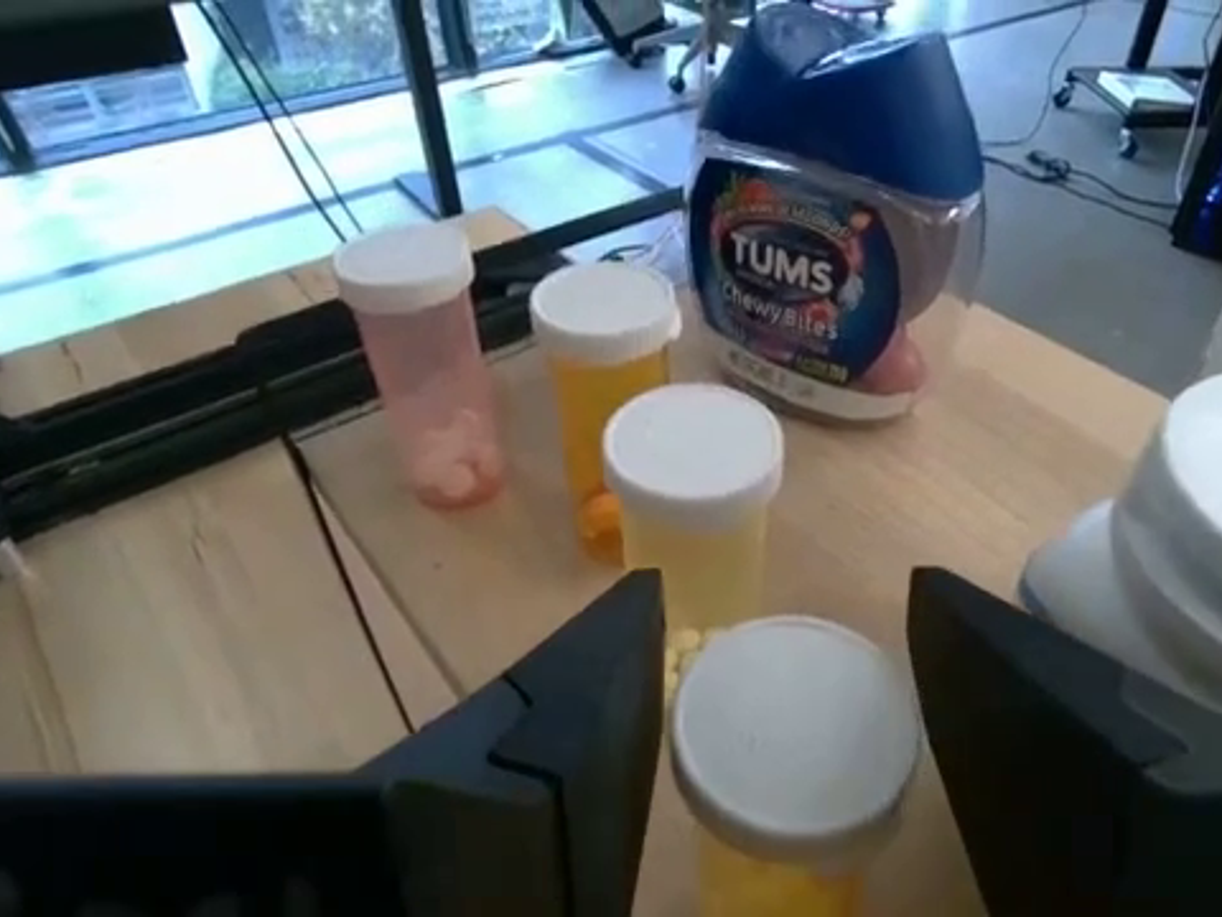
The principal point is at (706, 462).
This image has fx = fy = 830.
Operator: Relative to the camera, where is the blue-lidded jar? Axes are x forward, y left, z up; units are centimeters.
Robot: (16.9, -2.4, 6.2)
